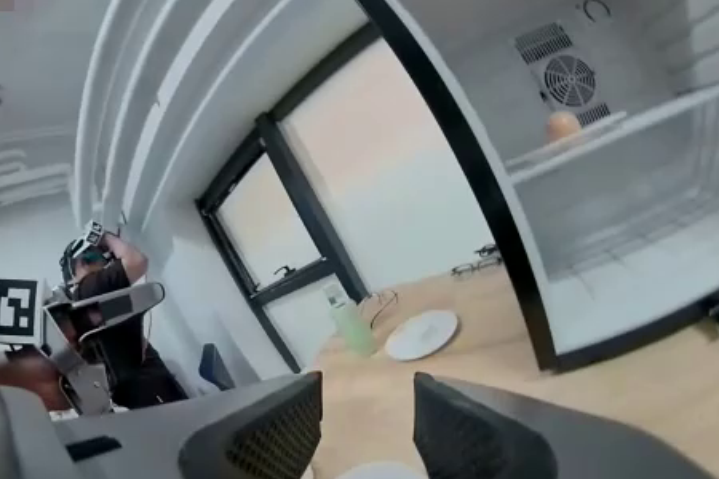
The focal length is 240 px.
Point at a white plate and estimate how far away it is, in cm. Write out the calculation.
Position in the image: (425, 332)
Edges: (387, 352), (456, 318)
Size in pixels = √((456 - 387)² + (352 - 318)²) = 77 px
Physical size ≈ 14.9 cm
Distance = focal length · physical size / size in pixels = 240 · 14.9 / 77 = 46.4 cm
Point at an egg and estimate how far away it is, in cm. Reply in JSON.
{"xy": [564, 123], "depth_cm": 20.3}
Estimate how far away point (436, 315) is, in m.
0.491
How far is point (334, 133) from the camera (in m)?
1.078
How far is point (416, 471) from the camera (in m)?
0.204
